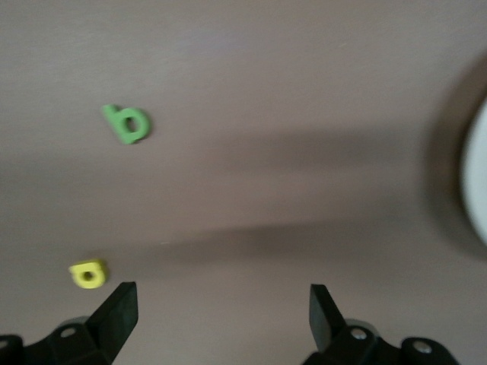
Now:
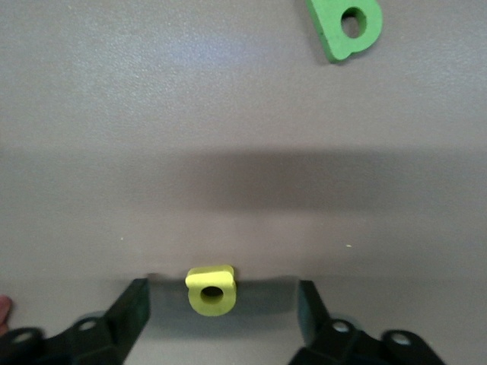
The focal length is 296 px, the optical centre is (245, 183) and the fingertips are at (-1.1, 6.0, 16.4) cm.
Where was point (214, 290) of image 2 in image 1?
[90, 273]
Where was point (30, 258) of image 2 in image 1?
out of view
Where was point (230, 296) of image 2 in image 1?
[99, 276]
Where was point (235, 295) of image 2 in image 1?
[104, 275]
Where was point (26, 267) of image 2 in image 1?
out of view
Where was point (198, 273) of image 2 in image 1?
[75, 264]
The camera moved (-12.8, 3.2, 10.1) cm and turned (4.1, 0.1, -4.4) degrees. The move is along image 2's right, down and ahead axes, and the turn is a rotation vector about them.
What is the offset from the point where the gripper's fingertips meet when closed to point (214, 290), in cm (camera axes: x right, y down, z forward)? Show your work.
Match in image 1: (90, 273)
Lens distortion: small
Corrected for the turn = (90, 273) rotated by (-4.1, -0.1, 4.4) degrees = (78, 284)
Parallax in x = 78 - 214 = -136 px
Pixels from centre = 78 - 245 = -167 px
Depth = (focal length * move right - pixels from centre * move ahead) / parallax = (296 * (-12.8) - (-167) * 10.1) / (-136) = (-3788.8 - (-1686.7)) / (-136) = -2102.1 / (-136) = 15.5 cm
Right of the camera = (x - centre x) * depth / focal length = (214 - 245) * 15.5 / 296 = -1.6 cm
Down from the camera = (y - centre y) * depth / focal length = (290 - 183) * 15.5 / 296 = 5.6 cm
From the fingertips = (right, down, depth) - fingertips = (-1.6, 5.6, 15.5) - (-1.1, 6.0, 16.4) = (-0.5, -0.4, -0.9) cm
Between the fingers? yes
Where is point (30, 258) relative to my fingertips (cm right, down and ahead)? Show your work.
Match in image 1: out of view, so can't triangulate
Estimated depth ~ 15.2 cm
Right of the camera ~ -11.2 cm
Down from the camera ~ 3.9 cm
From the fingertips = (right, down, depth) - fingertips = (-11.2, 3.9, 15.2) - (-1.1, 6.0, 16.4) = (-10.1, -2.1, -1.2) cm
Between the fingers? no
